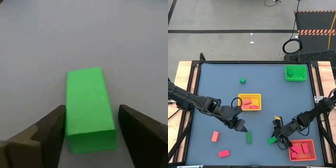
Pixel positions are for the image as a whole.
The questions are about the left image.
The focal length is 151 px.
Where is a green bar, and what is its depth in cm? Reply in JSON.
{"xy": [88, 108], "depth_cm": 9.7}
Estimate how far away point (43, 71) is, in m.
0.137
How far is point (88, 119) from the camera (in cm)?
9.2
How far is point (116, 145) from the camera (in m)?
0.103
